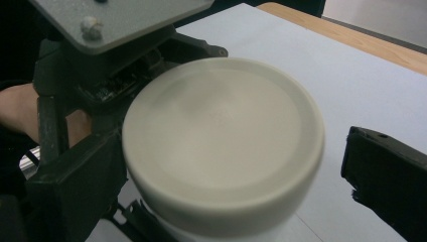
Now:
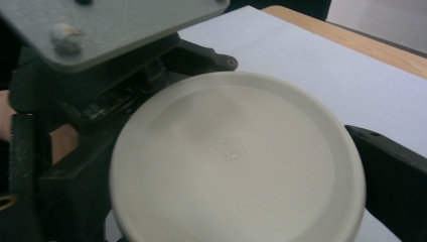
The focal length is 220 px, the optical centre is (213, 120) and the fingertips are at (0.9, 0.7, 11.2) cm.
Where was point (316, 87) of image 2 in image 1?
[307, 79]
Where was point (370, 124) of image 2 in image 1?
[357, 113]
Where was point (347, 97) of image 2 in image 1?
[336, 88]
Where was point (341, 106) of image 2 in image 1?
[330, 96]
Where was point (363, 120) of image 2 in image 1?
[350, 109]
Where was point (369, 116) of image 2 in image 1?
[356, 105]
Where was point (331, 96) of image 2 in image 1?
[321, 87]
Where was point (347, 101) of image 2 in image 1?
[336, 92]
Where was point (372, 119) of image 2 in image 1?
[359, 108]
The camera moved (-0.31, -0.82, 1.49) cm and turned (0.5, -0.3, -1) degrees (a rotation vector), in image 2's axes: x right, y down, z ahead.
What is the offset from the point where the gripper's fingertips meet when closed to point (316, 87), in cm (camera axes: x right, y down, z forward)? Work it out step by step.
Match in image 1: (307, 79)
Lens distortion: small
Without the rotation = (307, 79) rotated by (-0.5, 0.3, 1) degrees = (309, 83)
Parallax in x = 309 - 316 = -7 px, too small to triangulate
Estimated depth ~ 32.3 cm
Right of the camera ~ 15.3 cm
Down from the camera ~ -5.0 cm
Offset = (right, down, depth) - fingertips = (15.3, -5.0, 32.3) - (0.9, 0.7, 11.2) = (14.4, -5.7, 21.1) cm
Between the fingers? no
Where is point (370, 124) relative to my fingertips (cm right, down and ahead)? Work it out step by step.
Match in image 1: (357, 113)
Lens distortion: small
Without the rotation = (357, 113) rotated by (-0.5, 0.3, 1) degrees = (359, 117)
Parallax in x = 359 - 370 = -11 px
Pixels from centre = 359 - 213 = 146 px
Depth = (focal length * move right - pixels from centre * move ahead) / parallax = (220 * (-0.31) - 146 * 1.49) / (-11) = (-68.2 - 217.54) / (-11) = -285.74 / (-11) = 26.0 cm
Right of the camera ~ 18.8 cm
Down from the camera ~ 0.5 cm
Offset = (right, down, depth) - fingertips = (18.8, 0.5, 26.0) - (0.9, 0.7, 11.2) = (17.9, -0.2, 14.8) cm
Between the fingers? no
